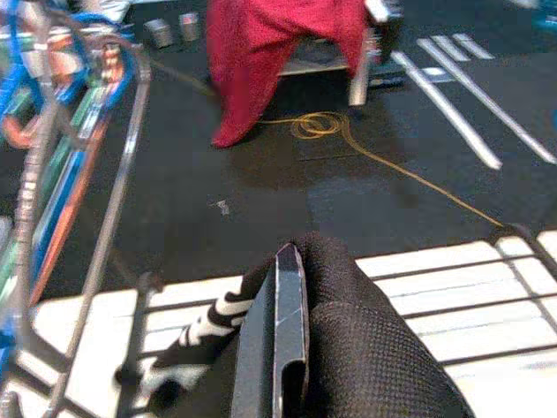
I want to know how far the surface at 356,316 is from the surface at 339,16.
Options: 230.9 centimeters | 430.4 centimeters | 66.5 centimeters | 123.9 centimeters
123.9 centimeters
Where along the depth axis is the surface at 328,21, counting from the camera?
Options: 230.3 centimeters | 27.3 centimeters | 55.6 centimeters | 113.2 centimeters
113.2 centimeters
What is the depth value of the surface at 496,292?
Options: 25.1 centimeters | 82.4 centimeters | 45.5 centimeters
82.4 centimeters
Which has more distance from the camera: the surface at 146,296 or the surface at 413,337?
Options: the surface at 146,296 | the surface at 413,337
the surface at 146,296
